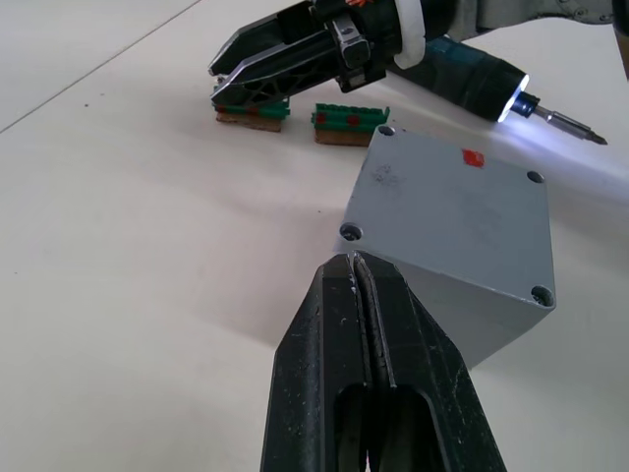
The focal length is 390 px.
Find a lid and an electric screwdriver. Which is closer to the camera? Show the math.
Lid: pixel (454, 208), depth ≈ 14.5 cm
Electric screwdriver: pixel (482, 88), depth ≈ 27.4 cm
Comparison: 14.5 < 27.4
Answer: lid
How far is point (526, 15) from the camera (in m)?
0.195
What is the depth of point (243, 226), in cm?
20.1
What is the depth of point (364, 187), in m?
0.147
